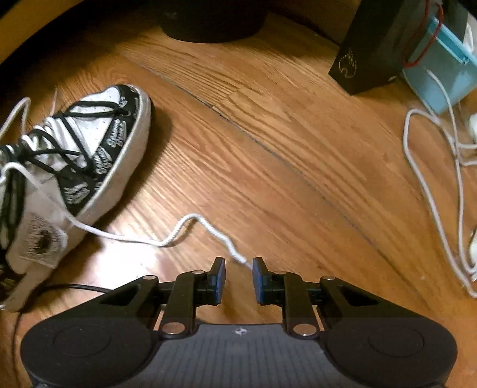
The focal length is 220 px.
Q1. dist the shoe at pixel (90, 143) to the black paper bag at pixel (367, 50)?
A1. 329 mm

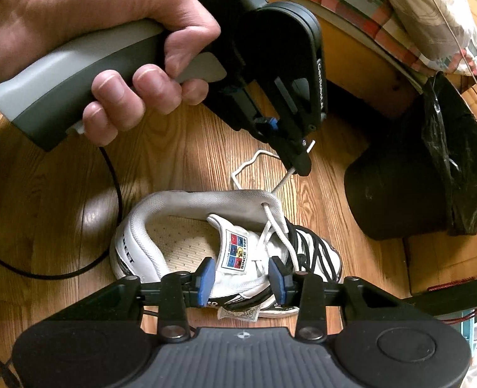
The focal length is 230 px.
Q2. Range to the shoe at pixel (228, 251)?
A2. 190 mm

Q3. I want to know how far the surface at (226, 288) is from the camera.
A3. 178 mm

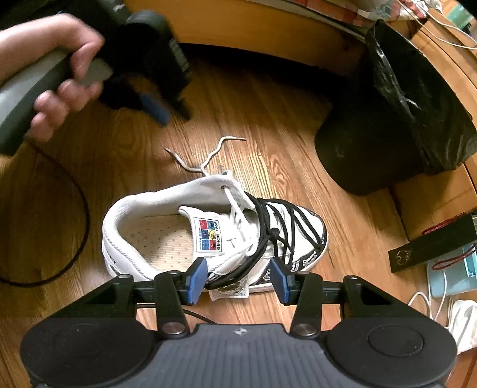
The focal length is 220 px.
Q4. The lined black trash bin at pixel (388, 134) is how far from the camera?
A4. 273 mm

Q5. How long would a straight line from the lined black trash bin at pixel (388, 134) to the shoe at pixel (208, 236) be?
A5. 306 mm

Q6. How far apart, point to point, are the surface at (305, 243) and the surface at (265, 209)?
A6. 80 mm

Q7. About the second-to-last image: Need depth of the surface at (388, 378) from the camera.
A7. 30 mm

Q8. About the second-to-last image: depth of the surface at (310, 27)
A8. 91 mm

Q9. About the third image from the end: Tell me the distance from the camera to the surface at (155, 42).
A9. 277 mm

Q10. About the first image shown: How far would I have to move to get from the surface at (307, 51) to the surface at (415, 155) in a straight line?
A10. 245 mm

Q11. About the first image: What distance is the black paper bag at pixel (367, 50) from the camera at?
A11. 191 mm

